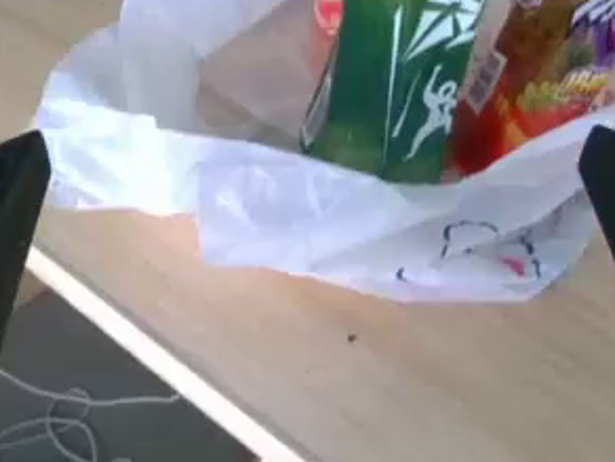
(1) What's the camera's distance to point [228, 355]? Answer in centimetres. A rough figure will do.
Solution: 27 cm
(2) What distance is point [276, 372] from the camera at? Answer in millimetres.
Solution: 266 mm
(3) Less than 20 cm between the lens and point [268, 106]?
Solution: No
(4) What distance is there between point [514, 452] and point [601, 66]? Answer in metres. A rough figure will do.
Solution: 0.17 m
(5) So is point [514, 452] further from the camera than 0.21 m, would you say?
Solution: Yes
